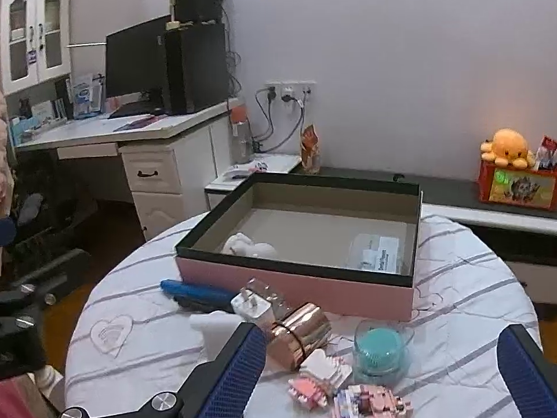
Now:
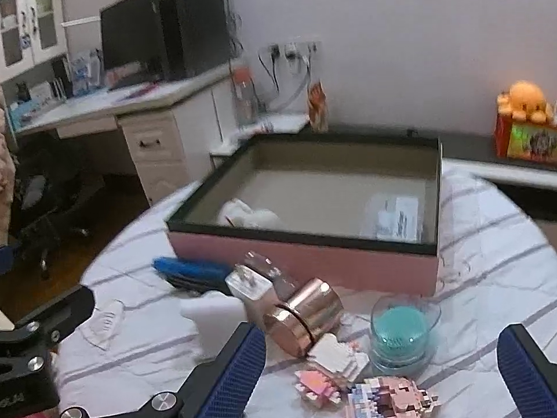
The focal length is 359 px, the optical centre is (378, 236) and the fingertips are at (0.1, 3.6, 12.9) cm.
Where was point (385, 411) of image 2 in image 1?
[365, 413]
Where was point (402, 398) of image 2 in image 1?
[379, 401]
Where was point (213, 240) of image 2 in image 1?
[218, 266]
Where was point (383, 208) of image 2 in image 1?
[368, 246]
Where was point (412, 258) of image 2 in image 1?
[392, 288]
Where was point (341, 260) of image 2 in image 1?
[329, 289]
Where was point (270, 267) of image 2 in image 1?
[269, 292]
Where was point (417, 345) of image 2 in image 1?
[393, 359]
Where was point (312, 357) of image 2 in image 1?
[303, 367]
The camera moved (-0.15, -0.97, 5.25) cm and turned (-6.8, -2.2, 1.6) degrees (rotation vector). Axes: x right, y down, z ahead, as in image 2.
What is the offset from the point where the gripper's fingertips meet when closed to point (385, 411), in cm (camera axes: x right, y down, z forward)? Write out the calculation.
Match in image 1: (365, 413)
Lens distortion: large, but it mostly cancels out here
Without the rotation = (365, 413) rotated by (6.8, 2.2, -1.6) degrees = (383, 363)
Parallax in y = 363 - 411 = -48 px
Pixels from centre = 363 - 236 = 127 px
Depth = (focal length * move down - pixels from centre * move ahead) / parallax = (359 * (-0.97) - 127 * 5.25) / (-48) = (-348.23 - 666.75) / (-48) = -1014.98 / (-48) = 21.1 cm
Right of the camera ≈ 0.4 cm
Down from the camera ≈ 11.2 cm
From the fingertips = (right, down, depth) - fingertips = (0.4, 11.2, 21.1) - (0.1, 3.6, 12.9) = (0.3, 7.6, 8.2) cm
Between the fingers? no
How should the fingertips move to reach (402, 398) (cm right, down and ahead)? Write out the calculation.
Match in image 1: (379, 401)
Lens distortion: large, but it mostly cancels out here
Without the rotation = (379, 401) rotated by (6.8, 2.2, -1.6) degrees = (396, 352)
Parallax in y = 352 - 398 = -46 px
Pixels from centre = 352 - 236 = 116 px
Depth = (focal length * move down - pixels from centre * move ahead) / parallax = (359 * (-0.97) - 116 * 5.25) / (-46) = (-348.23 - 609) / (-46) = -957.23 / (-46) = 20.8 cm
Right of the camera ≈ 1.5 cm
Down from the camera ≈ 10.2 cm
From the fingertips = (right, down, depth) - fingertips = (1.5, 10.2, 20.8) - (0.1, 3.6, 12.9) = (1.4, 6.6, 7.9) cm
Between the fingers? no
